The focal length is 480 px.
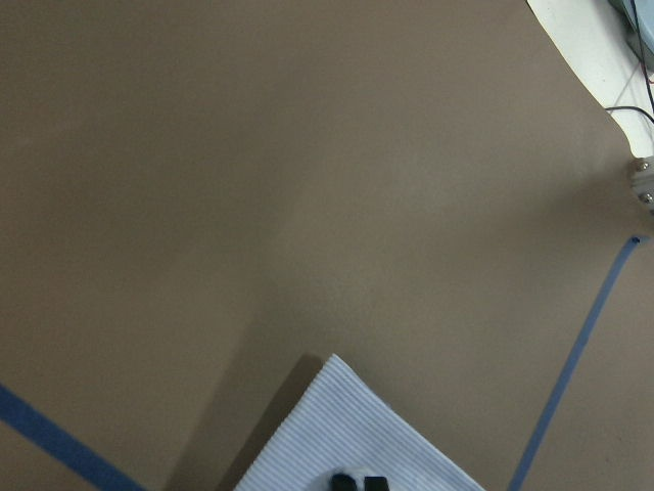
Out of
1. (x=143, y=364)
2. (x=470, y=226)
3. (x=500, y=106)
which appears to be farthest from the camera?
(x=500, y=106)

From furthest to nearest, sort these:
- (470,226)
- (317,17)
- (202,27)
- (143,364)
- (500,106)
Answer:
(500,106)
(470,226)
(317,17)
(202,27)
(143,364)

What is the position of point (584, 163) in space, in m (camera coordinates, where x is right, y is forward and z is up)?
(0.198, 0.366, 0.066)

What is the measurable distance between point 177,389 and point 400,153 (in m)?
0.180

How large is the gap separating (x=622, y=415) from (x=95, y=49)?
1.373 ft

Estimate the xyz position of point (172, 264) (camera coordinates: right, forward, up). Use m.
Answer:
(-0.072, 0.222, -0.008)

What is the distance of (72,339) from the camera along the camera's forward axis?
20.0cm

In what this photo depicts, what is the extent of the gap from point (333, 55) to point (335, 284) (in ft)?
0.432

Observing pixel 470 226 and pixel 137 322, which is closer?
pixel 137 322

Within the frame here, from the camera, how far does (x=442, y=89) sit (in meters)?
0.309

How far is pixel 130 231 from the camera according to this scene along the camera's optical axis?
8.47 inches

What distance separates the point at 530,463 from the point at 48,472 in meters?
0.277

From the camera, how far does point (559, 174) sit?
13.86 inches

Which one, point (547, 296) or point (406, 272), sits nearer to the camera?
point (406, 272)

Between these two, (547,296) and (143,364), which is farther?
(547,296)

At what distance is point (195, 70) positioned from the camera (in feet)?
0.776

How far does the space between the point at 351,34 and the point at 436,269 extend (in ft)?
0.491

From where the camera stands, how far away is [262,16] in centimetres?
25.6

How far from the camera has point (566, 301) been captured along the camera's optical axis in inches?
13.43

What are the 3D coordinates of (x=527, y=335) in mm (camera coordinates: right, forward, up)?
(135, 320, -58)

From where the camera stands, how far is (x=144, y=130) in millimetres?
223

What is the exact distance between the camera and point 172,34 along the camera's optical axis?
0.764ft

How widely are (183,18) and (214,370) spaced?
0.173 meters
